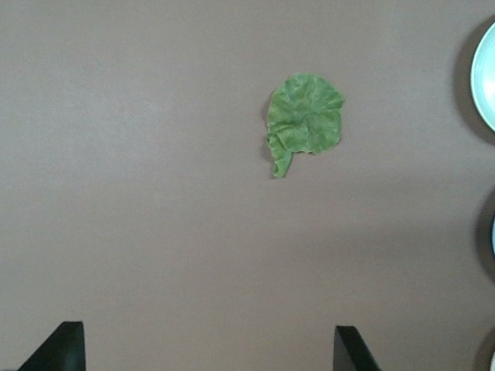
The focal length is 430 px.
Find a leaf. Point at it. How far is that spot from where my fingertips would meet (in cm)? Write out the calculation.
Where the fingertips would meet: at (210, 346), depth: about 16.4 cm
Leaf: at (304, 105), depth: about 59.9 cm
Ahead = object depth - fingertip depth = 59.9 - 16.4 = 43.5 cm
Right of the fingertips: about 10.7 cm
Down from the fingertips: about -17.6 cm
Straight-line distance = sqrt(ahead^2 + right^2 + down^2) = sqrt(43.5^2 + 10.7^2 + (-17.6)^2) = 48.1 cm
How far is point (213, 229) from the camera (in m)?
0.62
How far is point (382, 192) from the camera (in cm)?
61.3
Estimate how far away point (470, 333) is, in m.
0.63
